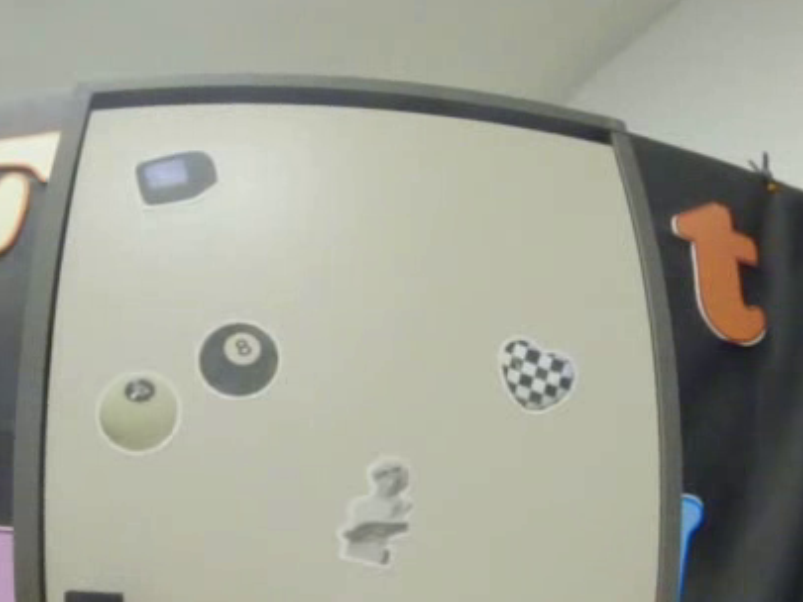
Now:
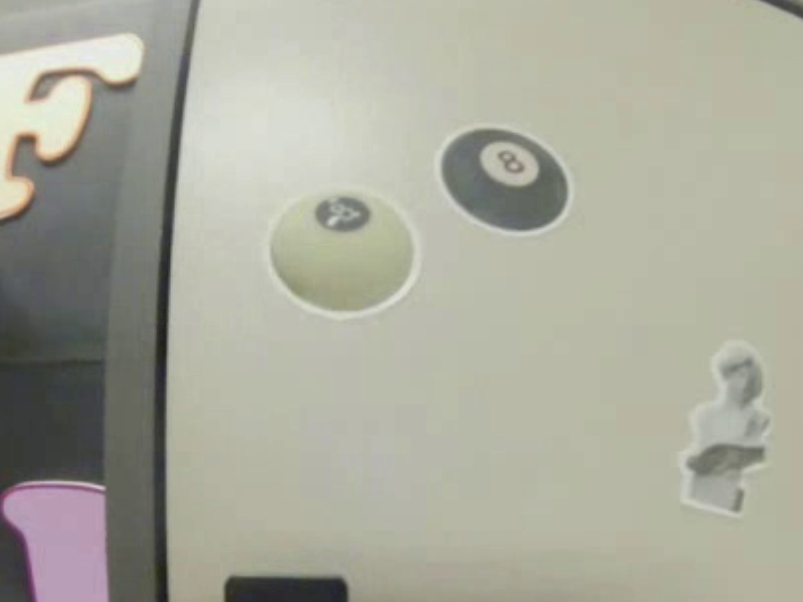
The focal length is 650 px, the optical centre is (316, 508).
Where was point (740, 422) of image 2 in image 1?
[386, 508]
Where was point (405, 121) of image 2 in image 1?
[184, 317]
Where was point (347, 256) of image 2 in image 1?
[140, 417]
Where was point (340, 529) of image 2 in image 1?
[134, 570]
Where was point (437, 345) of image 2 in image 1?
[188, 468]
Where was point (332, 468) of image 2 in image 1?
[130, 537]
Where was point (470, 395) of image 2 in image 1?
[207, 496]
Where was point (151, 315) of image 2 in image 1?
[36, 450]
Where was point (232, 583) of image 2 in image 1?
[77, 598]
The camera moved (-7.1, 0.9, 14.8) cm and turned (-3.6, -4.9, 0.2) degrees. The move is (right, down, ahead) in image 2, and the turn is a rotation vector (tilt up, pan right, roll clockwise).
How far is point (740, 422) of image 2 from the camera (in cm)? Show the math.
In image 1: (386, 508)
Lens distortion: too large to triangulate
Estimated depth ~ 17.8 cm
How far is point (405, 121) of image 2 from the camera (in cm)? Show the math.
In image 1: (184, 317)
Lens distortion: too large to triangulate
Estimated depth ~ 17.2 cm
